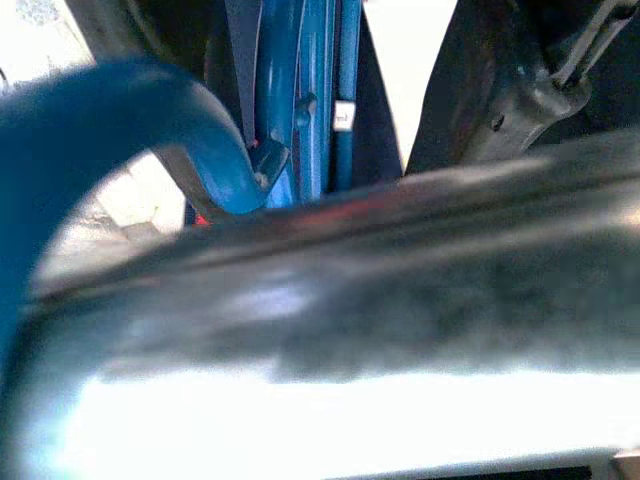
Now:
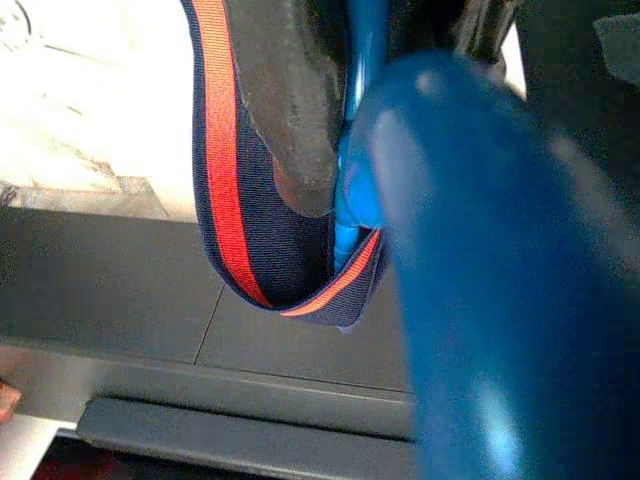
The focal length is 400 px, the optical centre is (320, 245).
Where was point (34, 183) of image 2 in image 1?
hidden
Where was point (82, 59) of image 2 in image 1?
hidden
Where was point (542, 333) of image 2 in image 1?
on the gripper
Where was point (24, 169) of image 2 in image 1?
hidden
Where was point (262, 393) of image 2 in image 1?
hidden
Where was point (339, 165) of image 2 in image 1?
moved
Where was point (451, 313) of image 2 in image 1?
on the gripper
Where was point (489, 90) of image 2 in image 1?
on the gripper
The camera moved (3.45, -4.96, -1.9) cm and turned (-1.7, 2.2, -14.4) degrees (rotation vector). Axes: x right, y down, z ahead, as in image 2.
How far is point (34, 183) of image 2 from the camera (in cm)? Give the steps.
In image 1: hidden, so can't triangulate
Depth ≈ 114.8 cm
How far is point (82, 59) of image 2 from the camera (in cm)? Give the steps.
In image 1: hidden, so can't triangulate
Depth ≈ 84.1 cm
